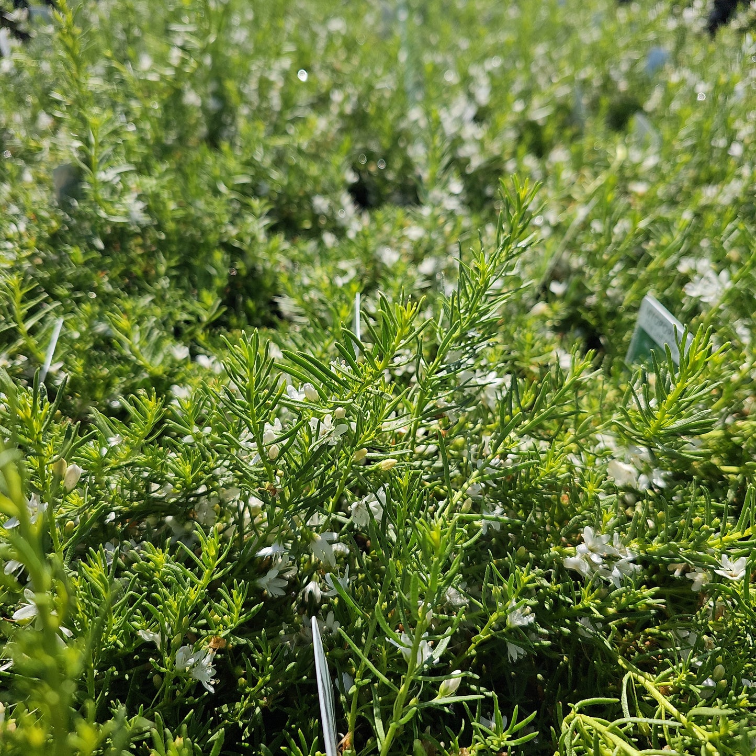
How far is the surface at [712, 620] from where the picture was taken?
23in
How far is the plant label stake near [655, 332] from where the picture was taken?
26in
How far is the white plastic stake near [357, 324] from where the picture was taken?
23in
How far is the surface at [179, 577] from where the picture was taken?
21in
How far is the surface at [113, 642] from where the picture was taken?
20in
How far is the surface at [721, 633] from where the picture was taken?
22in
